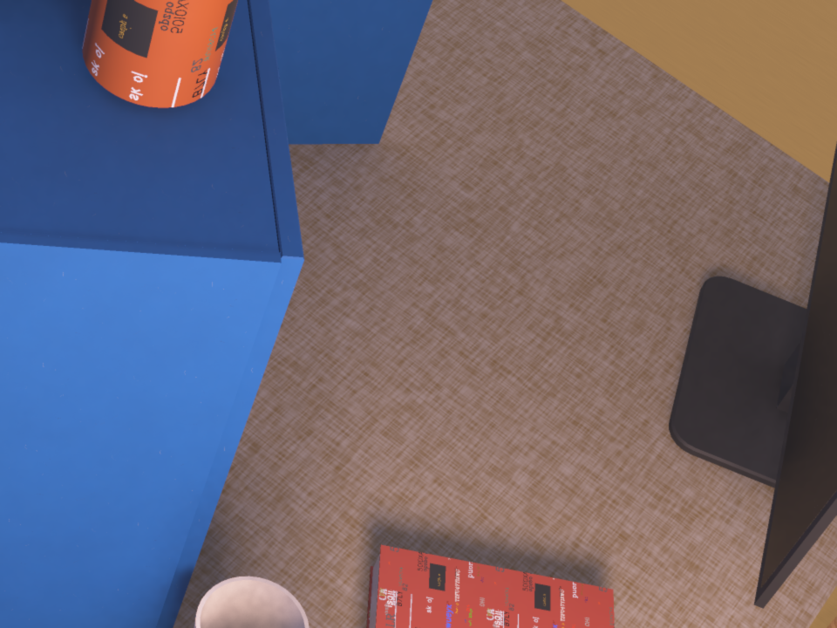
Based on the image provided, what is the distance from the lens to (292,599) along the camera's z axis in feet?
4.497

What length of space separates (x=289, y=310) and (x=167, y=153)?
0.532 m

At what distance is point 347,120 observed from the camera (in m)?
1.803

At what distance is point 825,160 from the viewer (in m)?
3.176

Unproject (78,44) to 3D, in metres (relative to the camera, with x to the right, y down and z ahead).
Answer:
(-0.208, -0.164, 1.200)

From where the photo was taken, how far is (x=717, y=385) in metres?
1.756

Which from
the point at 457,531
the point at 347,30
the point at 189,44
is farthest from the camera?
the point at 347,30

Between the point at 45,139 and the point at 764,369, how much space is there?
0.846 metres

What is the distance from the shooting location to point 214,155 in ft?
3.849

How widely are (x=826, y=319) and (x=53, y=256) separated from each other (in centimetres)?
78.3

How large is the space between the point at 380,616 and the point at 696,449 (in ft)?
1.203

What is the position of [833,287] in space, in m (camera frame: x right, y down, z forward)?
(0.355, -0.023, 1.682)

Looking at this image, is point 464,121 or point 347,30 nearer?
point 347,30

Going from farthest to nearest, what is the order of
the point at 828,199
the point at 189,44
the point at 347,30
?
the point at 828,199, the point at 347,30, the point at 189,44

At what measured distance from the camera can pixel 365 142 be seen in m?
1.835

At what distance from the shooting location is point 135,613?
142.2cm

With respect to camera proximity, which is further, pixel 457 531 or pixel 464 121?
pixel 464 121

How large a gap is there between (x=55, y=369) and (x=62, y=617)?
0.298m

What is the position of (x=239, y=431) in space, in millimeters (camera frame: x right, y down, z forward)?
(-116, 76, 1269)

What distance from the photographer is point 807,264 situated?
1.904m

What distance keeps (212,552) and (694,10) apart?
204.5 cm

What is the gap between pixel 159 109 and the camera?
3.888ft

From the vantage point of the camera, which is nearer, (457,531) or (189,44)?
(189,44)
